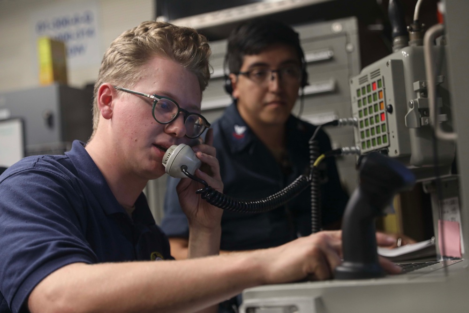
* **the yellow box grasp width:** 0.09 meters
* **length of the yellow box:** 0.15 meters
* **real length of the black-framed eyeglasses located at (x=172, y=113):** 0.18 meters
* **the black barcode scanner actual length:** 0.18 meters
